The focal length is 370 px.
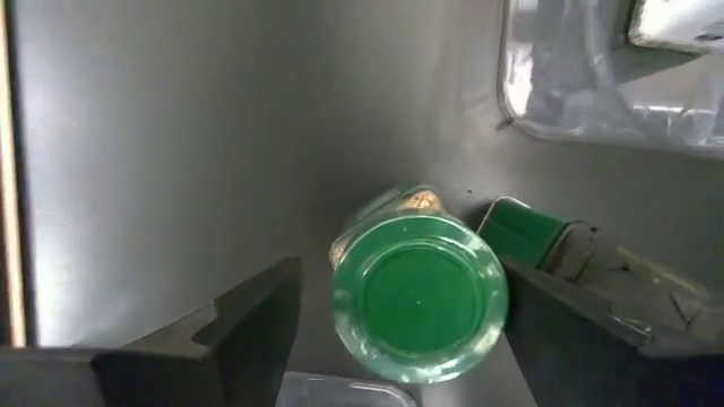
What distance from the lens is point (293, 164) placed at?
199mm

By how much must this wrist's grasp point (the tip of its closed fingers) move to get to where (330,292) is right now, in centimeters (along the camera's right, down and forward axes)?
(-3.0, 2.9, 9.8)

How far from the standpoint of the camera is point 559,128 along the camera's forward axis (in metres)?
0.187

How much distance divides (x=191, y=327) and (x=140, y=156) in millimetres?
176

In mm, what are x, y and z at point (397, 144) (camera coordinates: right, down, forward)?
(17, -33, 194)

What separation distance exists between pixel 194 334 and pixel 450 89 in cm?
16.8

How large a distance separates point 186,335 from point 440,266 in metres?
0.058

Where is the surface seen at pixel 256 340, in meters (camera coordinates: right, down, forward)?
(-0.022, 0.027, 0.072)

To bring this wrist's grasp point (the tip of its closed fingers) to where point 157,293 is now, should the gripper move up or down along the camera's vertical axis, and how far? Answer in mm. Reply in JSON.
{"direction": "down", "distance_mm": 32}

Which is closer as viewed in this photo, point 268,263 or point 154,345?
point 154,345

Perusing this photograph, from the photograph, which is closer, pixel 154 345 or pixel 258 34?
pixel 154 345

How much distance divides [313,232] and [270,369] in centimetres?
12.5

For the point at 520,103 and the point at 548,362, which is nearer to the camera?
the point at 548,362

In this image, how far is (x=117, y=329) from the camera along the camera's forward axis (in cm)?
21.9

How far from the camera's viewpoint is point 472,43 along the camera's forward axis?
0.185 meters

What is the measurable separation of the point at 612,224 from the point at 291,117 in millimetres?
180

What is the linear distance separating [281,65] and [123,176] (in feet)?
0.360

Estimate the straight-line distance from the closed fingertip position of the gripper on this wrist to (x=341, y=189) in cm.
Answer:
9.7

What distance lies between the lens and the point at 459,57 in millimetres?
186

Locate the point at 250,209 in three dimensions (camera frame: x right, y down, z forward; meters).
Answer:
(-0.064, 0.002, 0.204)

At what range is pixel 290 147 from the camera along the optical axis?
19.8 cm

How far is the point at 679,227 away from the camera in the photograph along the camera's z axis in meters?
0.191

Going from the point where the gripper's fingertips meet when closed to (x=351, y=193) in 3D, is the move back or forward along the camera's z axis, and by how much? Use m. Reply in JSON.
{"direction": "forward", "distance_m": 0.090}

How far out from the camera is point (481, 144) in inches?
7.53

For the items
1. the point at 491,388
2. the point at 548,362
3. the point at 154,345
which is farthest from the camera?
the point at 491,388

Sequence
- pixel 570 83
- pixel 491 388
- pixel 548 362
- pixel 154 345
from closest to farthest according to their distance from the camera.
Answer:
pixel 154 345, pixel 548 362, pixel 570 83, pixel 491 388

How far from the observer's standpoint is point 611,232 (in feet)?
0.635
